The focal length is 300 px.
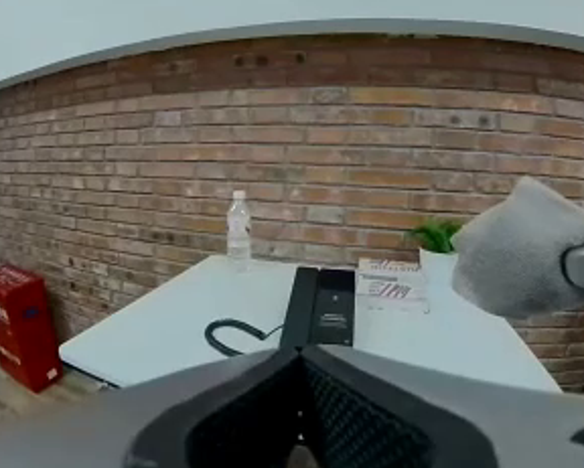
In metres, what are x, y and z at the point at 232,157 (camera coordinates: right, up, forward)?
(-0.189, 0.241, 0.931)

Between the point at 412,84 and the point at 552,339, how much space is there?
93.8 cm

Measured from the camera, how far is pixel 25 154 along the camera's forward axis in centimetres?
117.7

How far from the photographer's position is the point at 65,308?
129.2cm

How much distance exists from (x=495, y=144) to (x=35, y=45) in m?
1.699

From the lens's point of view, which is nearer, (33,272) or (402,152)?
(402,152)

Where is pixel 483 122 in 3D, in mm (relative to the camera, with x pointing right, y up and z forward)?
(541, 304, 741)

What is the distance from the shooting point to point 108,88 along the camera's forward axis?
3.250 feet

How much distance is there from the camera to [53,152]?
112.2cm

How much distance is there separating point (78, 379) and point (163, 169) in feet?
3.996

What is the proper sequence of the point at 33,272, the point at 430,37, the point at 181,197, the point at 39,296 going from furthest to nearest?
the point at 33,272, the point at 39,296, the point at 181,197, the point at 430,37

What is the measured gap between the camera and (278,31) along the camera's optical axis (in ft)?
2.411

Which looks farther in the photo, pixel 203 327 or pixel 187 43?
pixel 187 43

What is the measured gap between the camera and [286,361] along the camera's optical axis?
0.335 ft

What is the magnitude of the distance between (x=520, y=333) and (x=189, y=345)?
0.966 metres

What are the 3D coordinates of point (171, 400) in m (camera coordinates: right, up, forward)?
(-0.032, -0.045, 0.074)

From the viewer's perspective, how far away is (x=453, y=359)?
0.471 metres

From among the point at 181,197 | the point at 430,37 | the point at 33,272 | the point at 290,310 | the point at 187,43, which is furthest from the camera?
the point at 33,272

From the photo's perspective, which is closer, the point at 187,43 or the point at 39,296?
the point at 187,43

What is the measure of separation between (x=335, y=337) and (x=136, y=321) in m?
0.386

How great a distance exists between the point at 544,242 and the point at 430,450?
185mm

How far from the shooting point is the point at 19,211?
4.133 feet

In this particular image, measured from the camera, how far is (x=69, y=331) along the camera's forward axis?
1.322m
